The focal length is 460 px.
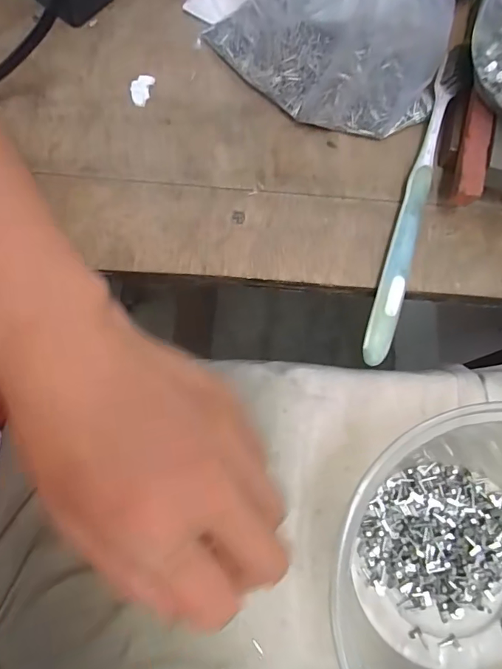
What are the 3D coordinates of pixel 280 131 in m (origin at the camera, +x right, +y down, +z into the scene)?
(0.017, -0.116, 0.262)

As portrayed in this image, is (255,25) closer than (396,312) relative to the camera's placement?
No

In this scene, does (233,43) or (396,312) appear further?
(233,43)

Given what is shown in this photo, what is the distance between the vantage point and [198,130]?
262 millimetres

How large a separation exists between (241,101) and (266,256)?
9.9 cm

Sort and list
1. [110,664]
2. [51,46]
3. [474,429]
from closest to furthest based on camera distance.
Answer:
[110,664]
[474,429]
[51,46]

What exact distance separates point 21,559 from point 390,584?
183mm

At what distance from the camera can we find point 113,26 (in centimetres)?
28.0

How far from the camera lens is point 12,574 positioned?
221mm

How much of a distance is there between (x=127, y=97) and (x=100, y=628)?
0.921ft

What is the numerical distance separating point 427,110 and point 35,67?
23.0cm

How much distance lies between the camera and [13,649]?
215 mm

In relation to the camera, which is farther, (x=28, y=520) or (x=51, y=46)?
(x=51, y=46)

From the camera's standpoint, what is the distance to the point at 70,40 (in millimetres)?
279

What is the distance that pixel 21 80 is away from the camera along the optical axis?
26.8cm

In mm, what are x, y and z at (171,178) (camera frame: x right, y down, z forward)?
(-44, -86, 253)

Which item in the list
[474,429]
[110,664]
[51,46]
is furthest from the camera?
[51,46]

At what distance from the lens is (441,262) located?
24.2 cm

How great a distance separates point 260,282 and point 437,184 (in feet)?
0.375

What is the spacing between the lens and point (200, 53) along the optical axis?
0.895ft

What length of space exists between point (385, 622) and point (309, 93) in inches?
11.10

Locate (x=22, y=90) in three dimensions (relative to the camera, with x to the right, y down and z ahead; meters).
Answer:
(-0.133, -0.142, 0.266)

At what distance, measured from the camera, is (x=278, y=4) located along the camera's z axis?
26.2 cm
